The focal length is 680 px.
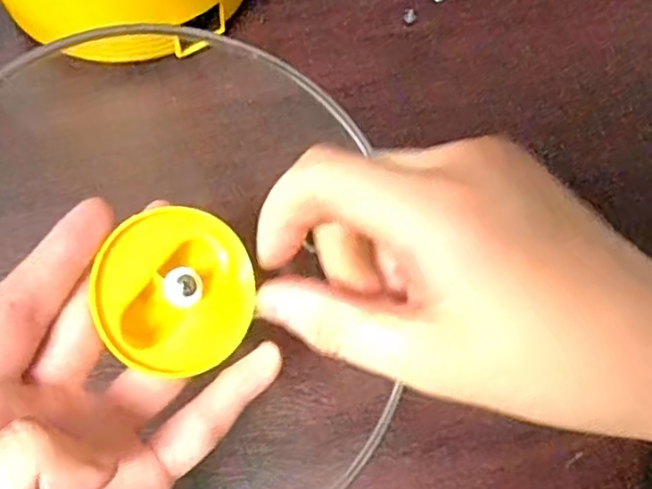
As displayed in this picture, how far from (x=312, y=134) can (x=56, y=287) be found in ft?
0.79

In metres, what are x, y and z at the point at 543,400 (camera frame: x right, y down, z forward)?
(0.060, 0.043, 0.191)

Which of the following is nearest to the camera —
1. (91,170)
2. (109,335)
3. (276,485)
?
(109,335)

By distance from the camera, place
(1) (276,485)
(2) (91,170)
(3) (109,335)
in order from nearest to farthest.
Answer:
(3) (109,335) < (1) (276,485) < (2) (91,170)

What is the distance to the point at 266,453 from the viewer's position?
0.997 feet

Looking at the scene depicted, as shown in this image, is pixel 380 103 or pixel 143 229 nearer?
pixel 143 229

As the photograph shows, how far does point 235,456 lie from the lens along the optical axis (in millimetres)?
304

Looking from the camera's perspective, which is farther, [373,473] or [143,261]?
[373,473]

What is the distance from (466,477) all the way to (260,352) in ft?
0.43

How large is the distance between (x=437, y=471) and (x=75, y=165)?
26.5 cm

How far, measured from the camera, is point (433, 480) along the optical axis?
30.5 centimetres

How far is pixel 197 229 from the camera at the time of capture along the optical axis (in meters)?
0.23

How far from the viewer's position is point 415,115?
0.43 m

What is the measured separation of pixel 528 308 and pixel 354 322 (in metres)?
0.05

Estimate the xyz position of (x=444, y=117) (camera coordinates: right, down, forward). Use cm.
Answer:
(7.5, -8.0, 43.1)

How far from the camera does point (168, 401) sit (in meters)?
0.22

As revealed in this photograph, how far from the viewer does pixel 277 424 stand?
310 millimetres

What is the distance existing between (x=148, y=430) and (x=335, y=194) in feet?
0.33

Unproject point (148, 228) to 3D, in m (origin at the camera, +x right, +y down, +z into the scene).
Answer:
(-0.059, -0.005, 0.227)

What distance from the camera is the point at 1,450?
0.532ft

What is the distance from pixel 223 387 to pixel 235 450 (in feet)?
0.31

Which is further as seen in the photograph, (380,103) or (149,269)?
(380,103)

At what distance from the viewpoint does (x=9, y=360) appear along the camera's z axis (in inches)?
7.61
